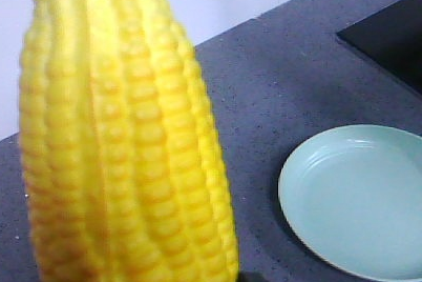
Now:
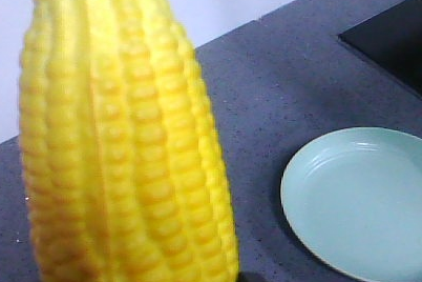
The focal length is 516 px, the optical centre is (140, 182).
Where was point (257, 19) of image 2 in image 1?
[256, 17]
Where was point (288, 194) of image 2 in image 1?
[285, 191]
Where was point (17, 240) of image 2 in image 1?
[16, 237]
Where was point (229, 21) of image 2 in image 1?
[228, 19]
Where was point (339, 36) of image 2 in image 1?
[337, 34]
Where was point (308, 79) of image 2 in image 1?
[306, 77]
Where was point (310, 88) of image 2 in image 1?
[308, 86]
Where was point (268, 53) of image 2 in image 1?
[266, 51]
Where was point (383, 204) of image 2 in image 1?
[381, 201]
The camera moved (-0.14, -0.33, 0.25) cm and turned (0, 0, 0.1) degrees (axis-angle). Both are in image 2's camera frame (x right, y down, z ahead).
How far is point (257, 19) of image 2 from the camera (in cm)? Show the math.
In image 1: (256, 17)
Lens distortion: small
Without the rotation = (256, 17) rotated by (0, 0, -0.1) degrees = (256, 17)
Disparity in y = 17 - 19 = -2 px, too small to triangulate
Depth by eye ≈ 76.7 cm
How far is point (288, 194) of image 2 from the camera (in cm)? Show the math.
In image 1: (285, 191)
Lens distortion: small
Without the rotation = (285, 191) rotated by (0, 0, -0.1) degrees = (285, 191)
Disparity in x = 285 - 288 = -3 px, too small to triangulate
Depth by eye ≈ 55.1 cm
